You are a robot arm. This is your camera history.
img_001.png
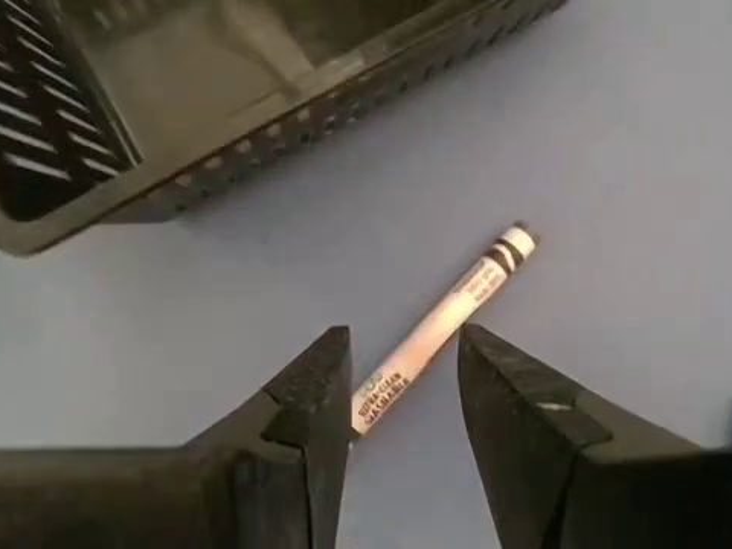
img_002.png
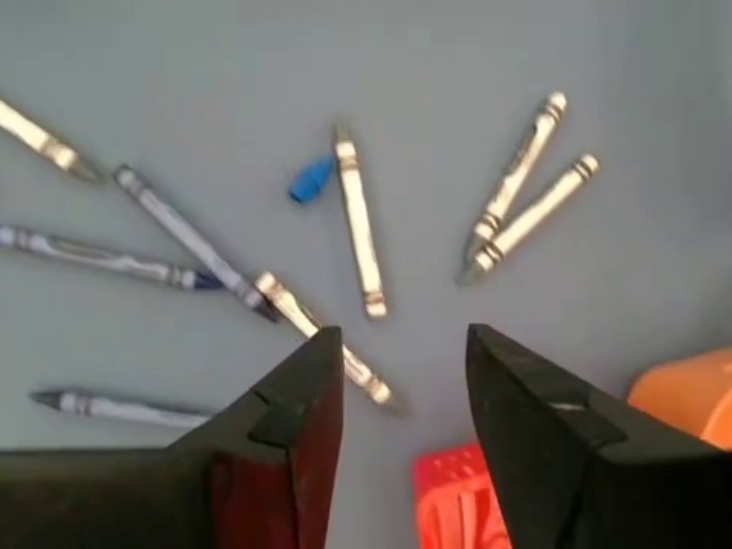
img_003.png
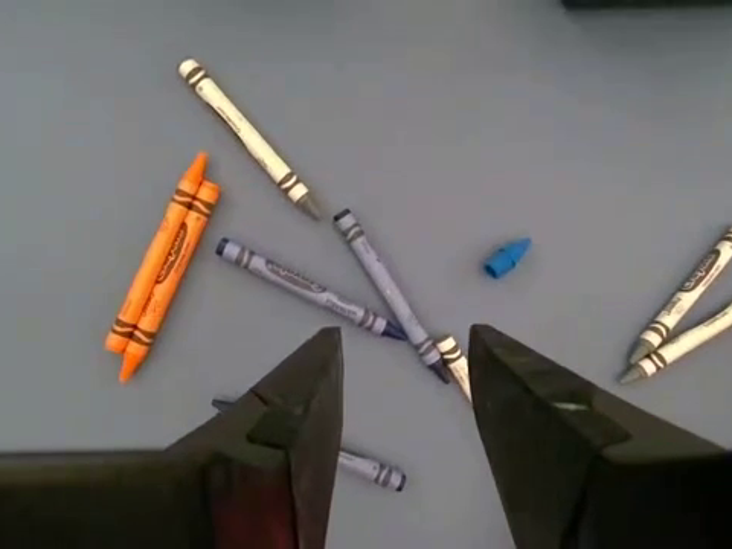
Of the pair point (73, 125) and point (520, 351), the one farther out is point (73, 125).
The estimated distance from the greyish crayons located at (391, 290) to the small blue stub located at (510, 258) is six centimetres.
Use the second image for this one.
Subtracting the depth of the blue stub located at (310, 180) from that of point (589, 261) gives four centimetres.
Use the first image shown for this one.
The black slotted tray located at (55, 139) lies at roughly ten centimetres from the camera.
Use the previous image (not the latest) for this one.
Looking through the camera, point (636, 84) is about twenty-five centimetres away.
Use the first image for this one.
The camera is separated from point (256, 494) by four centimetres.
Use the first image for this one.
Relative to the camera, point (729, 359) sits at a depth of thirteen centimetres.
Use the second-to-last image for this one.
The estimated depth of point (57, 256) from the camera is twenty centimetres.
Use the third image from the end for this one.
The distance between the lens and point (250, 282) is thirteen centimetres.
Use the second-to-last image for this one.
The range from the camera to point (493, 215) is twenty-three centimetres.
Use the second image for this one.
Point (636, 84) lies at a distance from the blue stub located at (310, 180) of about seventeen centimetres.
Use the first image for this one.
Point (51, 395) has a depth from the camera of thirteen centimetres.
